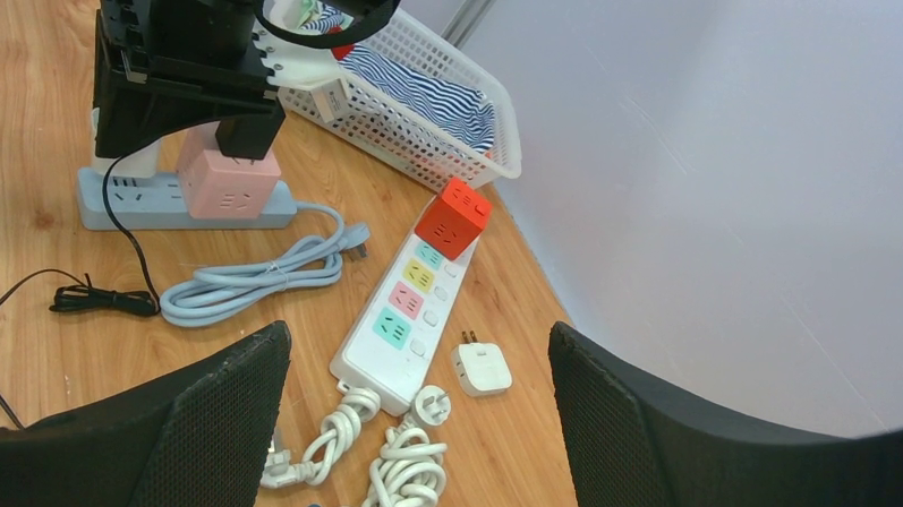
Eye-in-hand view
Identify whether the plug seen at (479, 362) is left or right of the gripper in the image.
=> right
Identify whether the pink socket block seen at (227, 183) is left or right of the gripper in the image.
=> left
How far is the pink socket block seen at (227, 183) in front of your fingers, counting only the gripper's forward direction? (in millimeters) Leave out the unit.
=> 216
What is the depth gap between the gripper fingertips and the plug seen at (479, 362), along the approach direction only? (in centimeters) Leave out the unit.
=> 18.0
